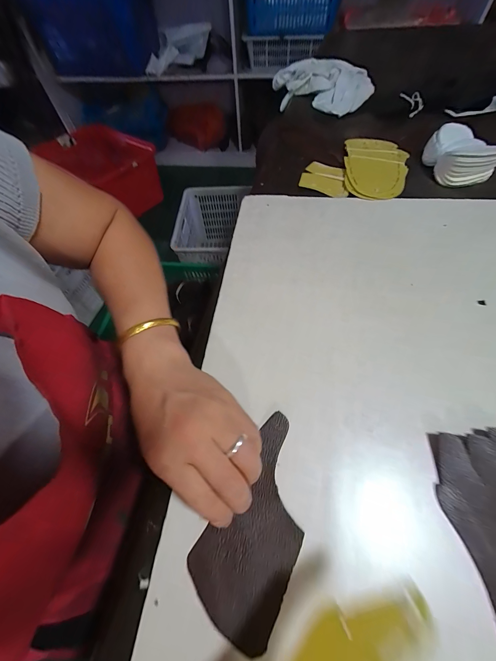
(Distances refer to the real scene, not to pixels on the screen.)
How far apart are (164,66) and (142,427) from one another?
7.573 feet

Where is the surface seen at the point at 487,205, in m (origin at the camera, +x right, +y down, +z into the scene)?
(0.356, -0.186, 0.393)

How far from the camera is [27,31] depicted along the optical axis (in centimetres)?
150.6

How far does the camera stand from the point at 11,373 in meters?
0.163

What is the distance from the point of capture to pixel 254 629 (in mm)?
178

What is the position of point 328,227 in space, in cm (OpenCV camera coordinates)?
(12.2, -15.5, 39.9)

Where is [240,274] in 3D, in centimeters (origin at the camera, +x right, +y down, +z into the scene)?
(-0.9, -7.4, 34.9)

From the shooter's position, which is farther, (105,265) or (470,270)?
(470,270)

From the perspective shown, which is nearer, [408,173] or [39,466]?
[39,466]

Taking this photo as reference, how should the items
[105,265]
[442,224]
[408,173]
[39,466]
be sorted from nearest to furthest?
[39,466] < [105,265] < [442,224] < [408,173]

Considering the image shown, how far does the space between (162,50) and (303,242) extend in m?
2.202

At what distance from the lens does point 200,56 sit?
160.9 centimetres

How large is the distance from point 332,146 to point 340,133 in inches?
2.12

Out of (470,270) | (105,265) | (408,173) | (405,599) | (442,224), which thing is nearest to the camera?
(405,599)

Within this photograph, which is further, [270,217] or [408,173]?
[408,173]

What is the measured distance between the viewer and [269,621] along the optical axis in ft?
0.591

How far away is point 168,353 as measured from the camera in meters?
0.231

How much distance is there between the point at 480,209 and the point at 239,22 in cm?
184.6

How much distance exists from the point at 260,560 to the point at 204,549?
4.3 cm

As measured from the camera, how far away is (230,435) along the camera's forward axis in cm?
19.2

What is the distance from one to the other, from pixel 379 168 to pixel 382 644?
0.569 metres

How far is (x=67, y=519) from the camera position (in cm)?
16.1

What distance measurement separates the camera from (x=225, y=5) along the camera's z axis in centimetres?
142.1
